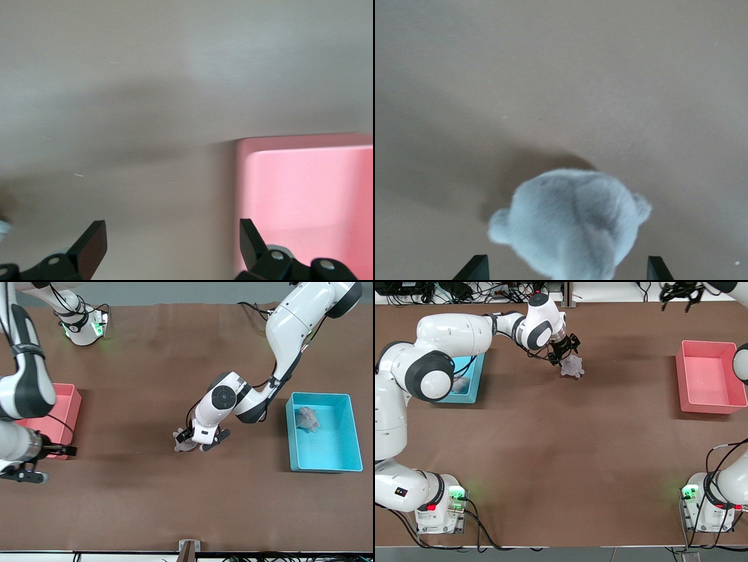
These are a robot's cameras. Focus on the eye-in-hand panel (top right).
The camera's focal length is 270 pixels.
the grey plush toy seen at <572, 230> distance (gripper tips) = 3.0 centimetres.
